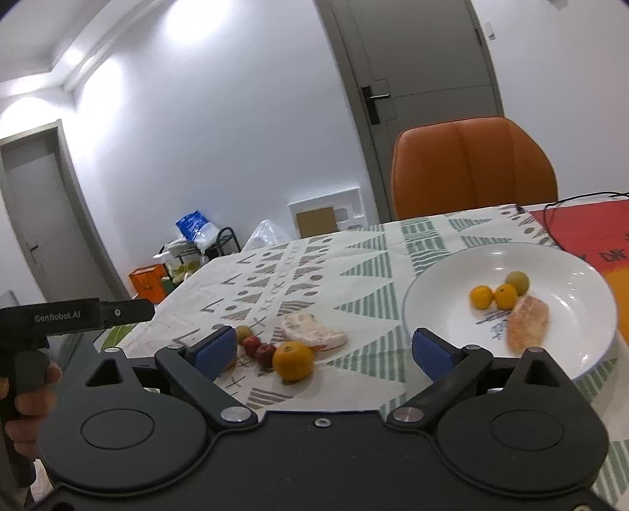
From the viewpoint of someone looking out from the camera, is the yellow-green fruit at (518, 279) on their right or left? right
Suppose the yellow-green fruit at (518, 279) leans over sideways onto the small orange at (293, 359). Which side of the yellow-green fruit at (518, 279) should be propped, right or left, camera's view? left
